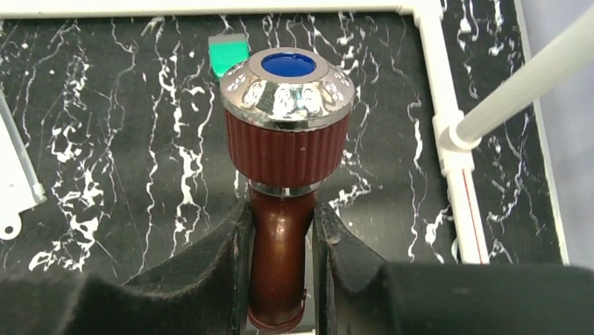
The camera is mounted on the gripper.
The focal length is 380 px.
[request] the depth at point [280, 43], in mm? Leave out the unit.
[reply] 448
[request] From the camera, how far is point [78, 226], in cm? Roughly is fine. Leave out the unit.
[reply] 38
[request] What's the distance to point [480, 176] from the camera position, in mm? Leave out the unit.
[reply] 413
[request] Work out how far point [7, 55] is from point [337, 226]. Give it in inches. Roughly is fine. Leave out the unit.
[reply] 19
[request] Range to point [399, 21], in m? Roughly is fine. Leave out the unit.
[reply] 0.47
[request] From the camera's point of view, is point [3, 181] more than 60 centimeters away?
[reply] no
